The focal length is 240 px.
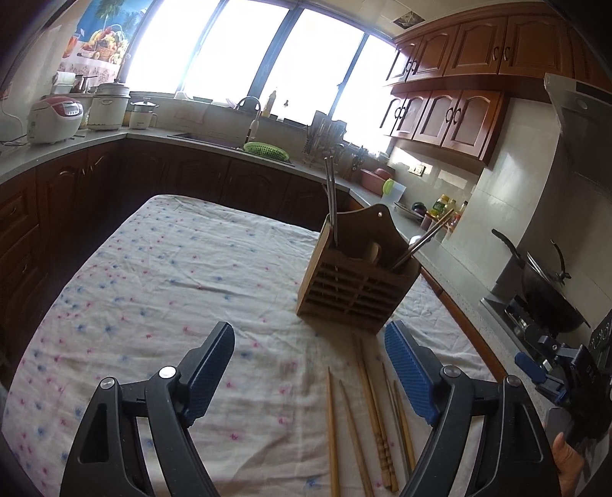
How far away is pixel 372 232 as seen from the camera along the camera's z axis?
377 millimetres

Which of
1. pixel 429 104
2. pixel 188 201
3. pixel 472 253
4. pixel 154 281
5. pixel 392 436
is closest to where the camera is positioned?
pixel 392 436

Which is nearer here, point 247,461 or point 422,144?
point 247,461

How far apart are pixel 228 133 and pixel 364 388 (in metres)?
1.962

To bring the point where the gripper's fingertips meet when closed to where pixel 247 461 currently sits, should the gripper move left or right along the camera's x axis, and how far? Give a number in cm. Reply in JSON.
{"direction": "left", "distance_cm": 5.5}

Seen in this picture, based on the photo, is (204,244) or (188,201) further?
(188,201)

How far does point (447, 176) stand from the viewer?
1.448 metres

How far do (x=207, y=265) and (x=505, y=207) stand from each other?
108.9cm

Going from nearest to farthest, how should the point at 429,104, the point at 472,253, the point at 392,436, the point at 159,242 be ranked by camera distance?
1. the point at 392,436
2. the point at 159,242
3. the point at 472,253
4. the point at 429,104

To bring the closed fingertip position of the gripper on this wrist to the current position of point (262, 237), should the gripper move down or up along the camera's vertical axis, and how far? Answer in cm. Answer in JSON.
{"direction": "up", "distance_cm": 8.7}

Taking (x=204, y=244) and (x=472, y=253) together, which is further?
(x=472, y=253)

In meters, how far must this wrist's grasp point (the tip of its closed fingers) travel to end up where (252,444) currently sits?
0.162

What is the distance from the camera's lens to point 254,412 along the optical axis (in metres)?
0.213

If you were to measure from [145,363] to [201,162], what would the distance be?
1351 millimetres

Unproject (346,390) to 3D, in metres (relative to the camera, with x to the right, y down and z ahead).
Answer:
(0.052, 0.170, 0.277)

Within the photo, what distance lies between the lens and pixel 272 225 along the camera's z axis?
636 mm

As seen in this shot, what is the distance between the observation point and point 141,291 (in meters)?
0.284

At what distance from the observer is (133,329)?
0.755 ft

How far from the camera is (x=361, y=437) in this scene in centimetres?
21.9

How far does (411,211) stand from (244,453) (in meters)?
1.582

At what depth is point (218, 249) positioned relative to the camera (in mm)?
454

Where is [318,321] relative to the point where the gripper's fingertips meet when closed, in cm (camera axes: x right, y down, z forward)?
(2.0, 6.3, 24.7)

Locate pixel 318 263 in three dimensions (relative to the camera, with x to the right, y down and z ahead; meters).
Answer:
(0.017, 0.005, 0.338)

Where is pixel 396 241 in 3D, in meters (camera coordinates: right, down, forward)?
(0.149, -0.031, 0.382)

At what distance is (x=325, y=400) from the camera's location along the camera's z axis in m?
0.256

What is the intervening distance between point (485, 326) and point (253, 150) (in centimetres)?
154.0

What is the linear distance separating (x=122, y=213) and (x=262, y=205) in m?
0.924
